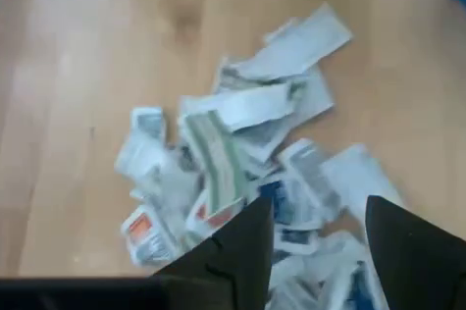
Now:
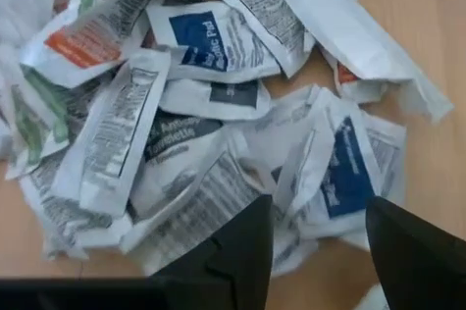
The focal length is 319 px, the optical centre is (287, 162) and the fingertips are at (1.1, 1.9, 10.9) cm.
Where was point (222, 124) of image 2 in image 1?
[289, 255]
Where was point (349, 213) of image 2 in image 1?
out of view
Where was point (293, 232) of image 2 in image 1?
out of view
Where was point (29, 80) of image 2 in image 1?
[189, 234]
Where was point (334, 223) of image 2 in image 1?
out of view
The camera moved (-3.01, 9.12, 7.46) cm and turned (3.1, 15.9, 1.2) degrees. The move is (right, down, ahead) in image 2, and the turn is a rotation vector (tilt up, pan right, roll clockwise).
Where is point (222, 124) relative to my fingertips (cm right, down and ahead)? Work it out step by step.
Match in image 1: (289, 255)
Lens distortion: small
With the camera's turn undone = (289, 255) rotated by (-3.1, -15.9, -1.2) degrees = (200, 279)
Disparity in y = 279 - 124 = 155 px
Pixels from centre = 279 - 162 = 117 px
Depth = (focal length * move down - pixels from centre * move ahead) / disparity = (319 * 9.12 - 117 * 7.46) / 155 = (2909.28 - 872.82) / 155 = 2036.46 / 155 = 13.1 cm
Right of the camera = (x - centre x) * depth / focal length = (222 - 287) * 13.1 / 319 = -2.7 cm
Down from the camera = (y - centre y) * depth / focal length = (124 - 162) * 13.1 / 319 = -1.6 cm
Offset = (right, down, depth) - fingertips = (-2.7, -1.6, 13.1) - (1.1, 1.9, 10.9) = (-3.8, -3.5, 2.2) cm
Is that point where the fingertips would close? no
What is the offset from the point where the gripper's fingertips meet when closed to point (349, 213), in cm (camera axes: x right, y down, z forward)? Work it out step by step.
Match in image 1: out of view, so can't triangulate
Depth by eye ≈ 12.4 cm
Right of the camera = (x - centre x) * depth / focal length = (349 - 287) * 12.4 / 319 = 2.4 cm
Down from the camera = (y - centre y) * depth / focal length = (213 - 162) * 12.4 / 319 = 2.0 cm
Offset = (right, down, depth) - fingertips = (2.4, 2.0, 12.4) - (1.1, 1.9, 10.9) = (1.3, 0.1, 1.5) cm
Is that point where the fingertips would close? maybe
